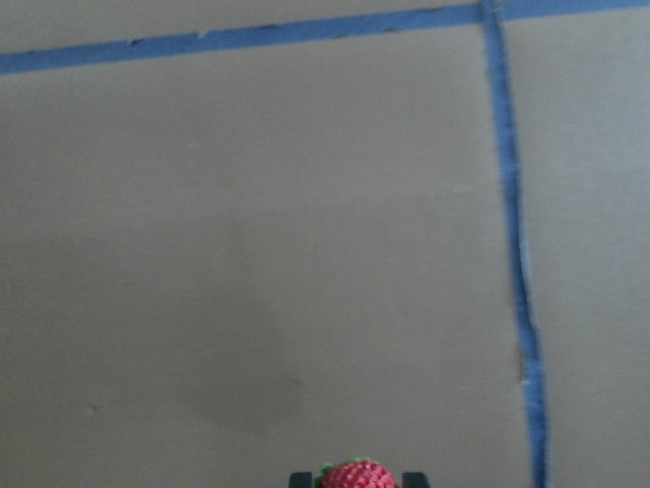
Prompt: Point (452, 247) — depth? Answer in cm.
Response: About 21.9 cm from the camera.

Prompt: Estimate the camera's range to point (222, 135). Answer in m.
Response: It's 0.220 m away.

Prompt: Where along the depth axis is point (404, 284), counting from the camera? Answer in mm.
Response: Roughly 217 mm from the viewpoint.

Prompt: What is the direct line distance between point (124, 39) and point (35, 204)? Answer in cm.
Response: It comes to 8.8 cm.

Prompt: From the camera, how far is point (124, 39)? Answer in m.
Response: It's about 0.223 m away.

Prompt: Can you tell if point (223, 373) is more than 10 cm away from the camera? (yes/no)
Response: Yes.

